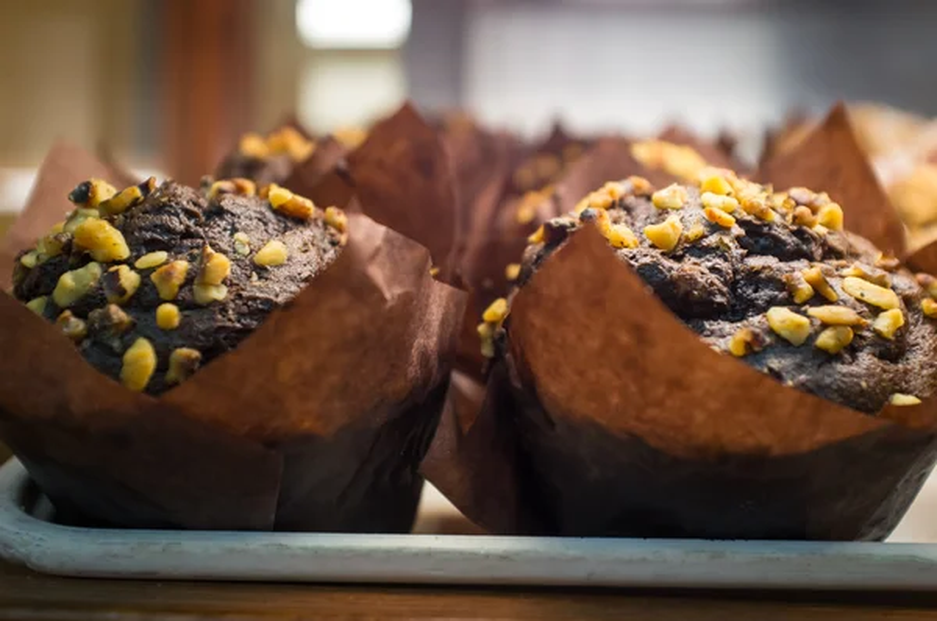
Please estimate the real-world length of the golden yellow walnut bit located at (836,315), taking its longest visible dimension.

1.2 centimetres

depth from camera for the golden yellow walnut bit located at (836,315)

27.6 centimetres

Depth to the chocolate muffin located at (174,272), please.

27.7 centimetres

